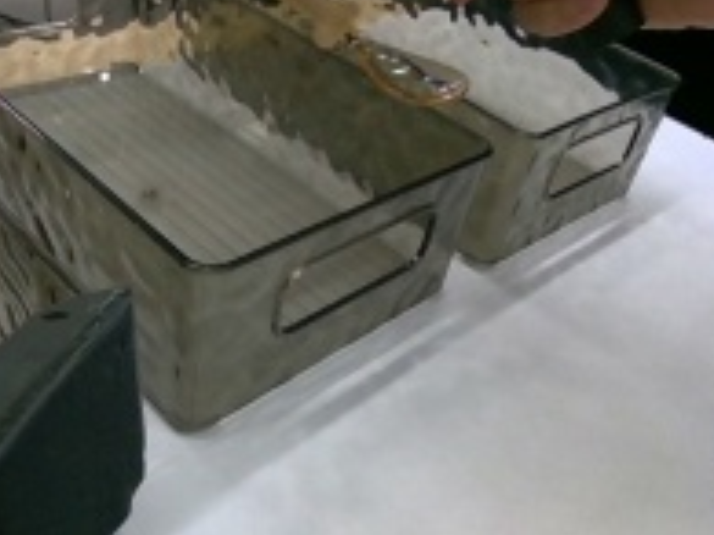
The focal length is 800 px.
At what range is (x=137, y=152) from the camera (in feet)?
1.352

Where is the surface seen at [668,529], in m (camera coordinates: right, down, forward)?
(0.113, 0.095, 0.284)

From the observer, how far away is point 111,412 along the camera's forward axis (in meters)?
0.088

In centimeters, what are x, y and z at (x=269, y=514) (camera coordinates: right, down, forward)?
(-2.9, 8.1, 26.0)

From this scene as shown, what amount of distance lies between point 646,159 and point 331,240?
0.329 metres

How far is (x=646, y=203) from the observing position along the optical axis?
0.475 meters

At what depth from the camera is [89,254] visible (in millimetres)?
276

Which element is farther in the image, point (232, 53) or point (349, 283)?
point (232, 53)

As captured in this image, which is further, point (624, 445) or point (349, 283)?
point (349, 283)

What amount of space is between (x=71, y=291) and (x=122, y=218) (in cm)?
4.1

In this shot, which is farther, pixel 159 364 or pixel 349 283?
pixel 349 283

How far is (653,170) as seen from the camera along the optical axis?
51.1 cm

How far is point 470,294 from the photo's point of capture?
0.374m

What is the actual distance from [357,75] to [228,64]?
0.320 feet

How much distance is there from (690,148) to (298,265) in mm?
390

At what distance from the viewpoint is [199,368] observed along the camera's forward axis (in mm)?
258

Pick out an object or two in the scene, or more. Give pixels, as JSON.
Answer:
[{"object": "tan utensil", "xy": [338, 9]}]

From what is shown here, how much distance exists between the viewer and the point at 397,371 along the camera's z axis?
32.3cm
